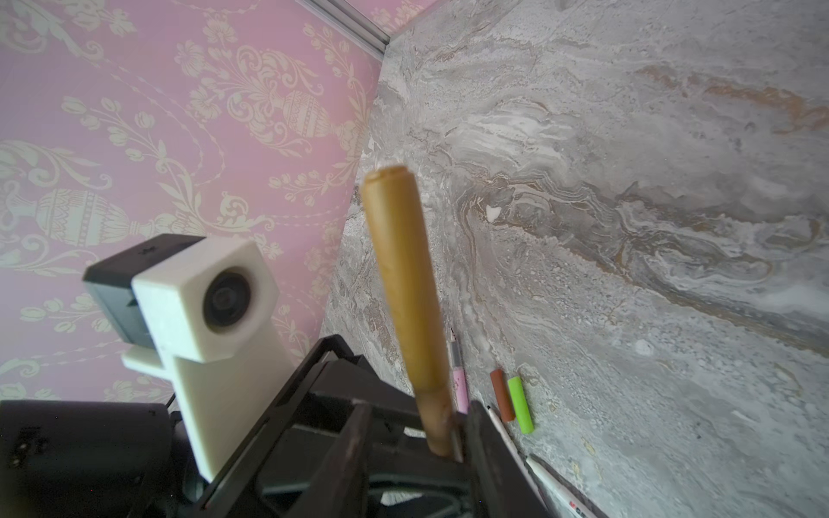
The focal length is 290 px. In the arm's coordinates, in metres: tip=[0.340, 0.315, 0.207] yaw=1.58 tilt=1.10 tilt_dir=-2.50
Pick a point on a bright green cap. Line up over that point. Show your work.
Bright green cap: at (516, 389)
Where the gripper would land: (618, 390)
Offset right in the picture ≈ -0.078 m
Offset up in the picture ≈ -0.004 m
Picture right, in the arm's axes = (cos(yaw), sin(yaw)) = (cos(1.58), sin(1.58)) = (-0.009, 1.000)
Picture up, in the arm's axes = (-sin(yaw), cos(yaw)) = (-1.000, -0.009)
Move = offset right × picture right + offset up × picture up = -0.078 × (-0.009, 1.000) + (-0.004) × (-1.000, -0.009) = (0.005, -0.078) m
Target = tip + move = (0.340, 0.315) + (0.005, -0.078) = (0.345, 0.237) m
Distance to move = √(0.005² + (-0.078)²) = 0.078 m
Lined up before the move (within 0.02 m)? 0.078 ≥ 0.02, so no
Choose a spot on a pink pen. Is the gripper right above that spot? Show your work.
Pink pen: at (459, 376)
Where the gripper would land: (618, 390)
Offset right in the picture ≈ -0.146 m
Offset up in the picture ≈ 0.004 m
Picture right, in the arm's axes = (cos(yaw), sin(yaw)) = (cos(1.58), sin(1.58)) = (-0.009, 1.000)
Picture up, in the arm's axes = (-sin(yaw), cos(yaw)) = (-1.000, -0.009)
Move = offset right × picture right + offset up × picture up = -0.146 × (-0.009, 1.000) + 0.004 × (-1.000, -0.009) = (-0.003, -0.146) m
Target = tip + move = (0.340, 0.315) + (-0.003, -0.146) = (0.337, 0.169) m
Distance to move = √((-0.003)² + (-0.146)²) = 0.146 m
Lined up (within 0.02 m)? 0.146 ≥ 0.02, so no
